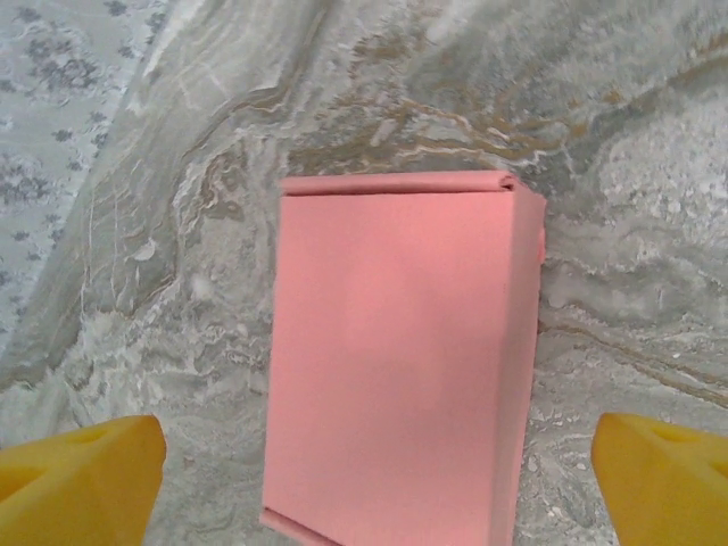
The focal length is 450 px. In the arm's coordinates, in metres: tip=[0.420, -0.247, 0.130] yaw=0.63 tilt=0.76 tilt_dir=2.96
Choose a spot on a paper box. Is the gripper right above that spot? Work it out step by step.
Paper box: pixel (398, 365)
Where the gripper would land: (483, 392)
Offset right in the picture ≈ -0.032 m
Offset up in the picture ≈ 0.007 m
Picture right, in the arm's axes = (cos(yaw), sin(yaw)) = (cos(0.63), sin(0.63)) = (0.808, 0.589)
Picture up, in the arm's axes = (-sin(yaw), cos(yaw)) = (-0.589, 0.808)
Move = offset right * picture right + offset up * picture up = -0.032 * (0.808, 0.589) + 0.007 * (-0.589, 0.808) = (-0.030, -0.013) m
New position = tip + move = (0.420, -0.247) + (-0.030, -0.013) = (0.390, -0.260) m
Length of the move = sqrt((-0.030)^2 + (-0.013)^2) = 0.033 m
Lined up (within 0.02 m)? 0.033 >= 0.02, so no
